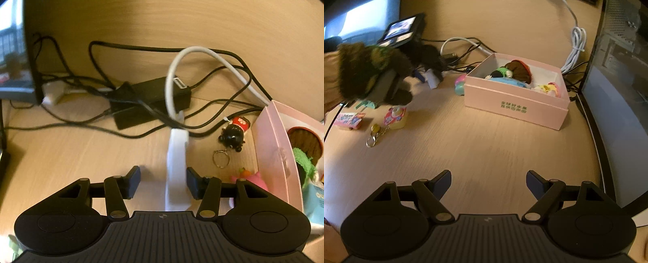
the spot at pixel (136, 101)/the spot at pixel (183, 72) closer to camera - the spot at pixel (136, 101)
Euclidean the spot at pixel (195, 241)–the black power brick near (154, 101) - 16.1 centimetres
the spot at pixel (166, 62) distance from viewpoint - 20.7 centimetres
distance from camera to the black power brick near (154, 101) - 18.2 centimetres
real distance the spot at pixel (166, 62) to the spot at pixel (136, 101) - 8.4 centimetres
estimated 3D distance, the spot at pixel (119, 53) to the spot at pixel (204, 49) - 12.6 centimetres
additional distance the spot at pixel (204, 49) beyond the spot at pixel (195, 241) - 11.8 centimetres
depth to the spot at pixel (119, 53) - 20.2 centimetres
